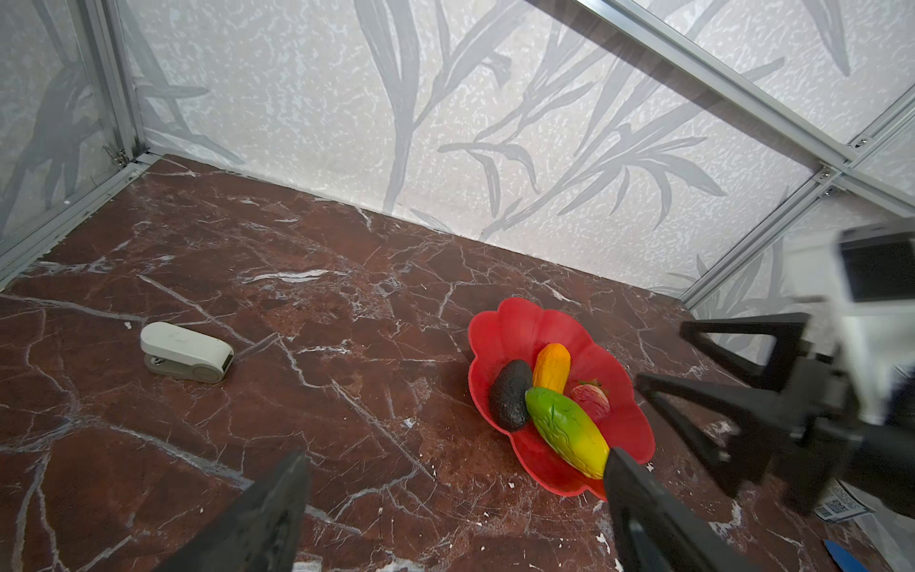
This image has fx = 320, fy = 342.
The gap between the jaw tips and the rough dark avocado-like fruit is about 0.298 metres.
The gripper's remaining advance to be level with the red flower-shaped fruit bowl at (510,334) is 0.321 metres.
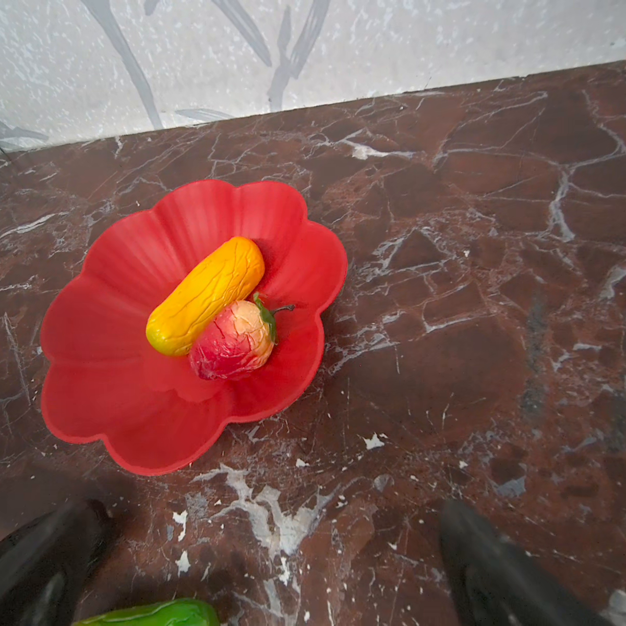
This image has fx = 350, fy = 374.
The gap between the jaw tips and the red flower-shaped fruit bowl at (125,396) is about 0.222 metres.
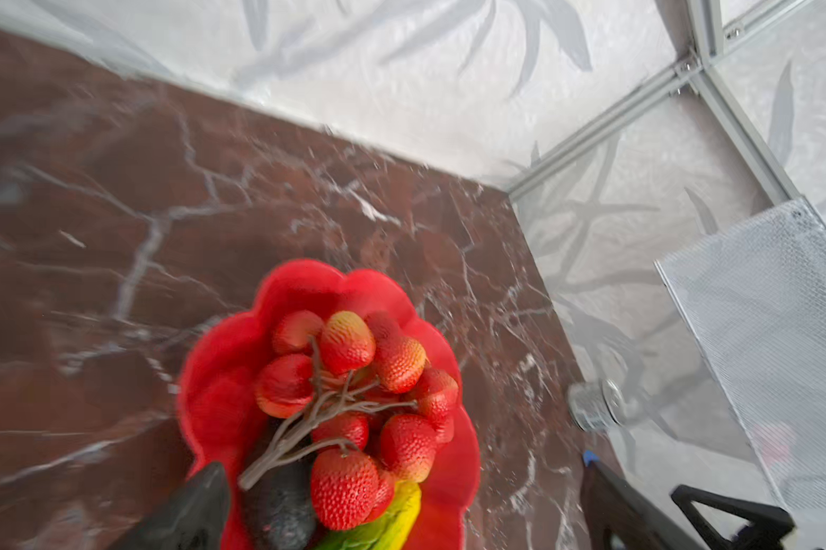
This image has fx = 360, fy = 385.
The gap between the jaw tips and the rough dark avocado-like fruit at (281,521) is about 0.158 metres.
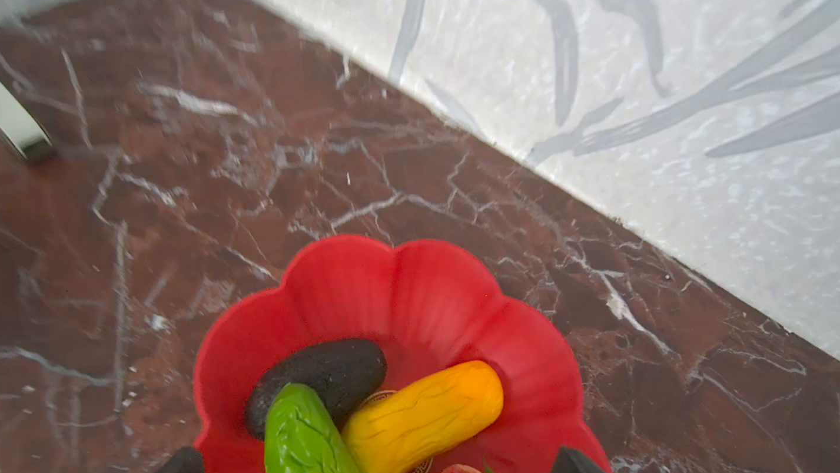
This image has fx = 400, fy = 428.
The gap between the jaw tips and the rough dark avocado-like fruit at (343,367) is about 0.157 metres.
